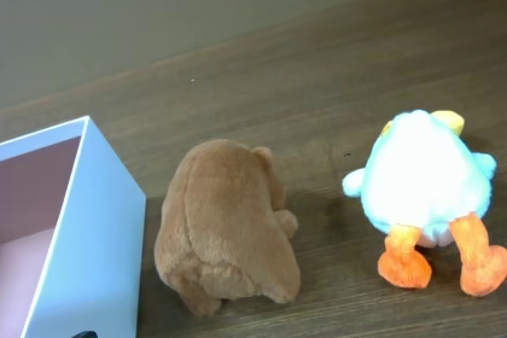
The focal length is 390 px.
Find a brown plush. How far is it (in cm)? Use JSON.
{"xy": [225, 258], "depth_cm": 21.4}
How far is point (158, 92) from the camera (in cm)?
49.9
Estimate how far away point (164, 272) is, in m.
0.22
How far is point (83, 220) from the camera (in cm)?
24.4
